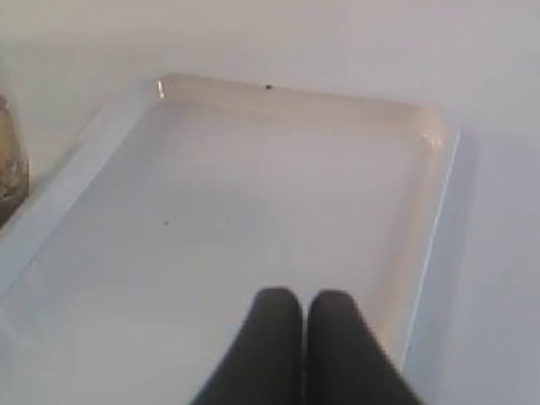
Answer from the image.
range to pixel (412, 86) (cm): 42
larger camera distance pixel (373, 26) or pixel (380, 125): pixel (373, 26)
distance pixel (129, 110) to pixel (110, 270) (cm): 11
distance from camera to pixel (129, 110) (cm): 42
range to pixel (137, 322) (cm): 32
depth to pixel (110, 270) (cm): 34
